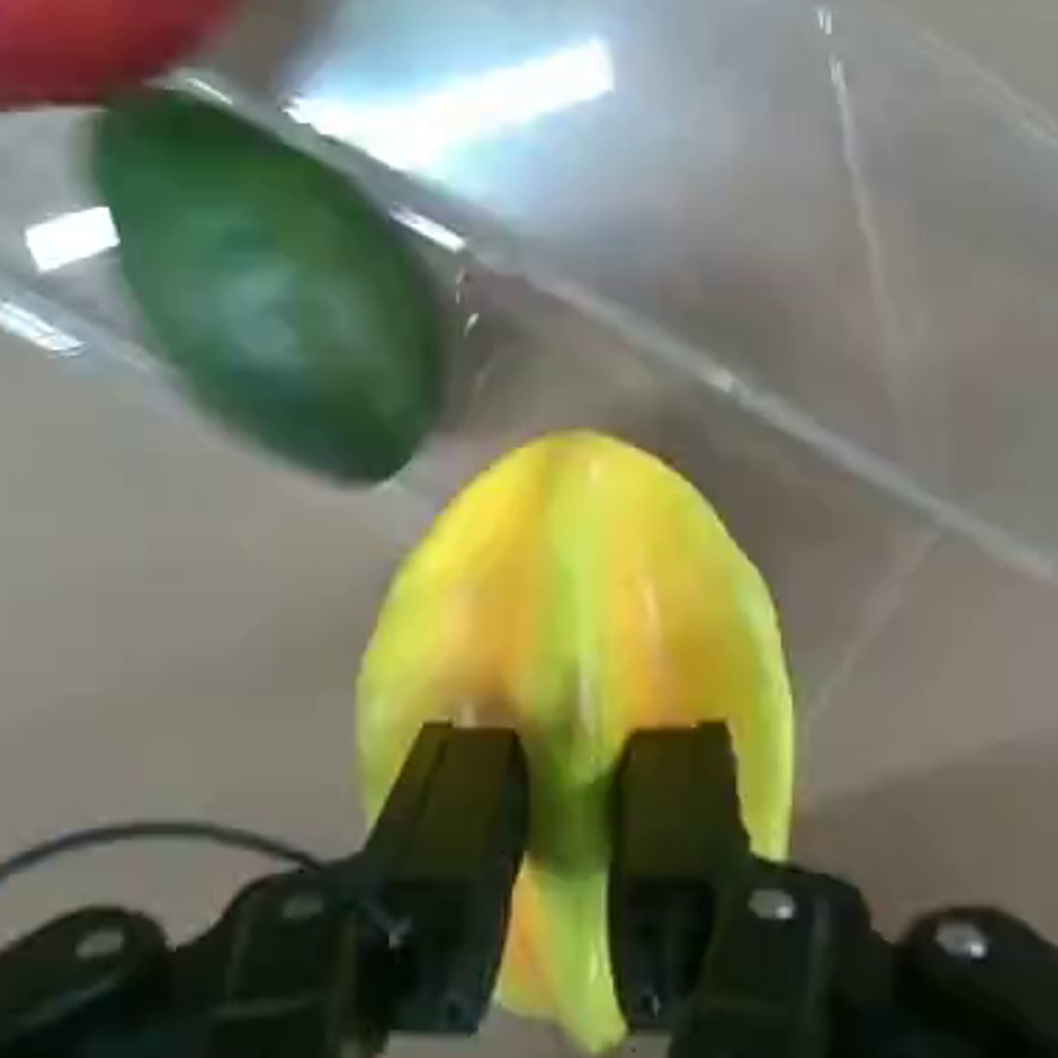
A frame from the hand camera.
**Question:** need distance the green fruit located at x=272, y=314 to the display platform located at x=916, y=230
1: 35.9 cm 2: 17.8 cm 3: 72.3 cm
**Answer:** 2

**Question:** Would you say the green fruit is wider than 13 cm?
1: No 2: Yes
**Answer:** 1

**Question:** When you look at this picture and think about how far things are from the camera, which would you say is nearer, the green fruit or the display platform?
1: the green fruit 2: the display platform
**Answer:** 1

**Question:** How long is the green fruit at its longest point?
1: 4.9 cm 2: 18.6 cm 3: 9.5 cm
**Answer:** 3

